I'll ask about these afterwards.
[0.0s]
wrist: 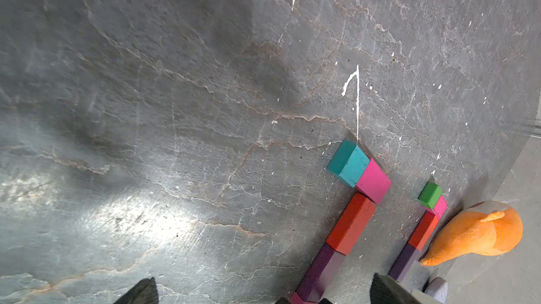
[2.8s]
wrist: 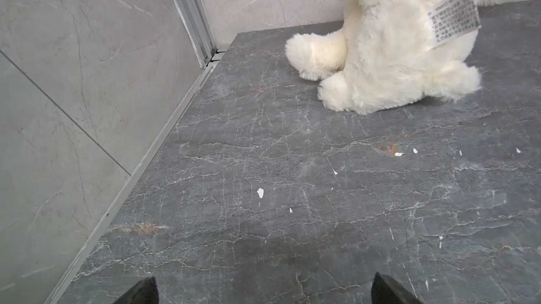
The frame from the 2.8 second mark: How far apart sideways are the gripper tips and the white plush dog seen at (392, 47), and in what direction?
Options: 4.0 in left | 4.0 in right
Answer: 4.0 in right
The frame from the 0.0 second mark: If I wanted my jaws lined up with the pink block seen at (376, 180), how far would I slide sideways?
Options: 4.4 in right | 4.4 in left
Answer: 4.4 in right
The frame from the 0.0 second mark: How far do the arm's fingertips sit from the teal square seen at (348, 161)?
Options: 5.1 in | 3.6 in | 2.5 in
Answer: 5.1 in
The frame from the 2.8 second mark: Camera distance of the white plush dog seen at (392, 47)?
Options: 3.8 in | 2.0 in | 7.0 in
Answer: 7.0 in
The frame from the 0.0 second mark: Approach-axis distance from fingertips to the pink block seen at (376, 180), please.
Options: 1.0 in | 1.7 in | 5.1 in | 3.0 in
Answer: 5.1 in
